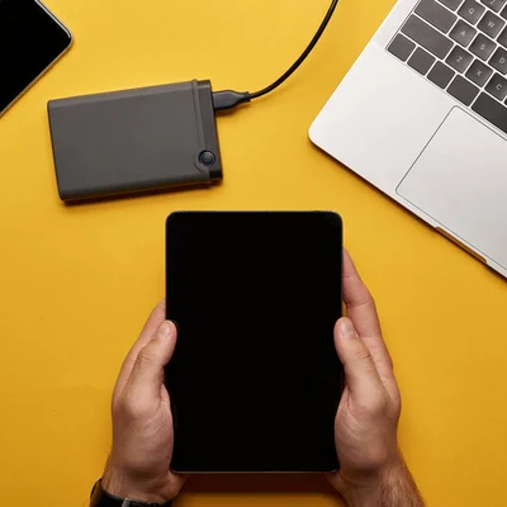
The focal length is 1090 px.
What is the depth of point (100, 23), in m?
0.905
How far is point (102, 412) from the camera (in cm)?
89.9
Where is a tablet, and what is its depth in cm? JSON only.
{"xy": [255, 341], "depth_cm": 84.9}
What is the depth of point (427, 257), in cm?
89.9
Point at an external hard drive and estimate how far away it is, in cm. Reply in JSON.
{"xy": [134, 141], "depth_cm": 87.3}
